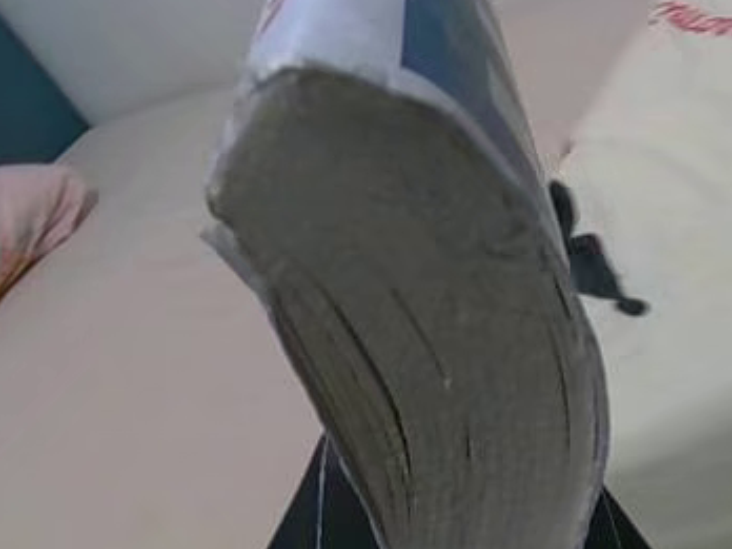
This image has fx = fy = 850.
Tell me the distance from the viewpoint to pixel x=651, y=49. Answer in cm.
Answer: 72.1 centimetres
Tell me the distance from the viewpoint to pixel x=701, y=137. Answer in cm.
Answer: 59.6 centimetres
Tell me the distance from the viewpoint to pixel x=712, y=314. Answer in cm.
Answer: 46.5 centimetres
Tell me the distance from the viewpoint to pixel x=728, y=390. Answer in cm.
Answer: 42.1 centimetres
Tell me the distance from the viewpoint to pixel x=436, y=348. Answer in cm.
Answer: 6.3 centimetres
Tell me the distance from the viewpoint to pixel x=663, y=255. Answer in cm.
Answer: 52.1 centimetres
